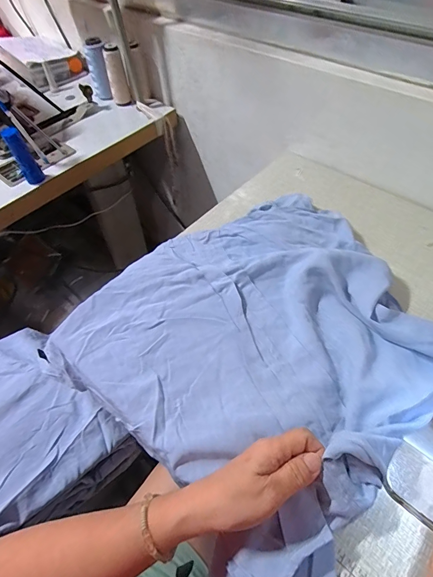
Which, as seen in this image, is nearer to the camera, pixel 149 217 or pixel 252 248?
pixel 252 248

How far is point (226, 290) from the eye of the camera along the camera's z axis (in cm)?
45.4

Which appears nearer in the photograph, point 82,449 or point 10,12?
point 82,449

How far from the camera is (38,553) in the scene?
278 millimetres

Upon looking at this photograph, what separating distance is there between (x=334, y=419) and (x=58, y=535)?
0.277 m

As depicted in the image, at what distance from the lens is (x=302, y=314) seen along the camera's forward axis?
41.2 cm

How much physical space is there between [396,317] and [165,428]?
29.2cm

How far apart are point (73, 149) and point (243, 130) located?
357 millimetres

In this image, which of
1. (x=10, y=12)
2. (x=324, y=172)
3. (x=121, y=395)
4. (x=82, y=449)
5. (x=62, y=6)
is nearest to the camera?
(x=121, y=395)

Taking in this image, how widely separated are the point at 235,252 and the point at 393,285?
0.225 m

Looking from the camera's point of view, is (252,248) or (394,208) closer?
(252,248)

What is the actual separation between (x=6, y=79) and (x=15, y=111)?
0.331 m

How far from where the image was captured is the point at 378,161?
55.0 cm

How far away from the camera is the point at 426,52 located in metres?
0.461

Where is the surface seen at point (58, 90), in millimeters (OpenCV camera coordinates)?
(-406, -510, 858)

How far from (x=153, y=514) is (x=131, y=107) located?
81.8 cm

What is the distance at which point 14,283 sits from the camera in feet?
4.524

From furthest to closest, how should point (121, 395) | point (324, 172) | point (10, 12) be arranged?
point (10, 12)
point (324, 172)
point (121, 395)

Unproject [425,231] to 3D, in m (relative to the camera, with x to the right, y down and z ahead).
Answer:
(0.324, -0.089, 0.518)

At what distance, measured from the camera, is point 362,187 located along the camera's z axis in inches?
23.08

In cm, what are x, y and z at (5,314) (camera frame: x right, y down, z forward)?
(-84.7, 10.6, 134.0)

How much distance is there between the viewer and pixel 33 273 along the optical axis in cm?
139.8

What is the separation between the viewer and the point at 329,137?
0.586 m
